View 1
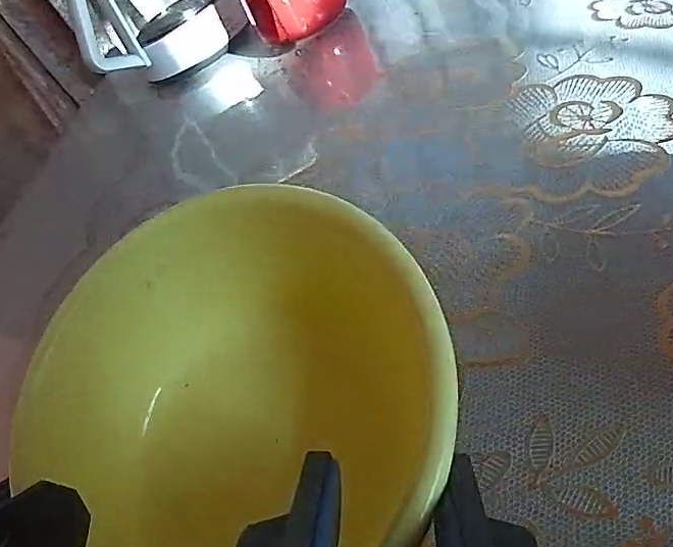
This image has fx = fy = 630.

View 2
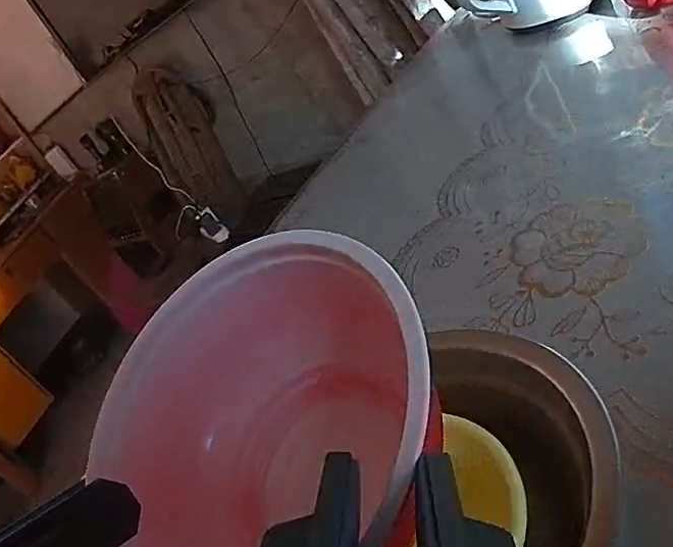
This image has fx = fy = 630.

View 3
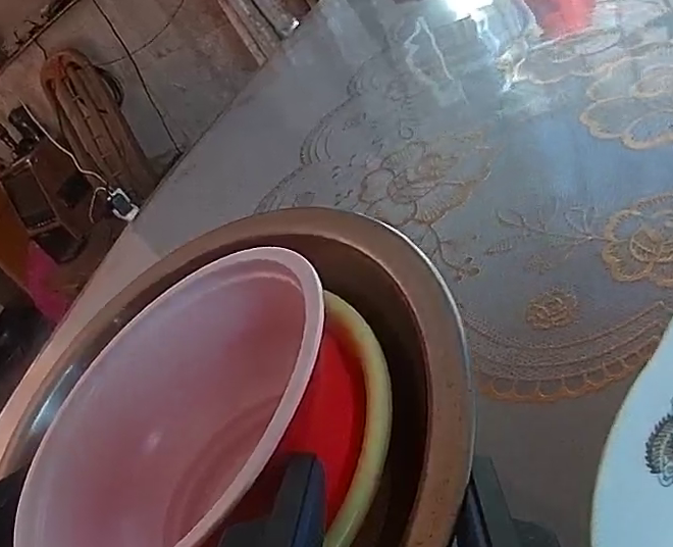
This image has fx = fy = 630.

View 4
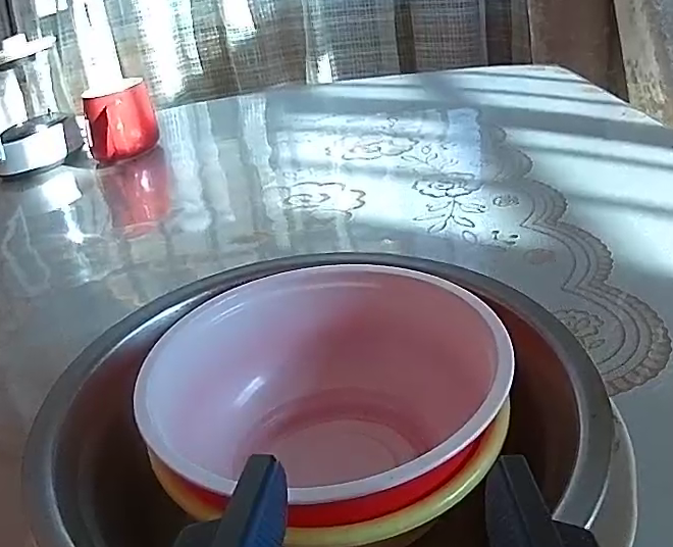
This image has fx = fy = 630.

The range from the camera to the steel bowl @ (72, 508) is 16.0 centimeters.
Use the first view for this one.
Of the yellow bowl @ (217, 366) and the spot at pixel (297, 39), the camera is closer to the yellow bowl @ (217, 366).
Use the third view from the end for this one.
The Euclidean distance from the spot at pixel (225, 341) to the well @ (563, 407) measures 11.8 centimeters.
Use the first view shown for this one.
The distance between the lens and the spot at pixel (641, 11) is 35.0 centimeters.
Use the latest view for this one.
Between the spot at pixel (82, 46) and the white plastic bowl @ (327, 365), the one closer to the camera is the white plastic bowl @ (327, 365).
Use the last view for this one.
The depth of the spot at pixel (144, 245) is 48.9 centimeters.
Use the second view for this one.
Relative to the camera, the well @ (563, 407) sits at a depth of 20.7 centimeters.
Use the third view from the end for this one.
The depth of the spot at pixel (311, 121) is 174.5 centimeters.
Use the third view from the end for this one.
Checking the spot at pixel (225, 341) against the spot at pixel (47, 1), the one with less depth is the spot at pixel (225, 341).
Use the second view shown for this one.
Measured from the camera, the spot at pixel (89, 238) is 265.9 centimeters away.
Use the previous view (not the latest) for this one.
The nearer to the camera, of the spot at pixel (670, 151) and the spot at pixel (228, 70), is the spot at pixel (670, 151).
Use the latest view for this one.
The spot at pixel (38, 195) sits 66.2 centimeters from the camera.
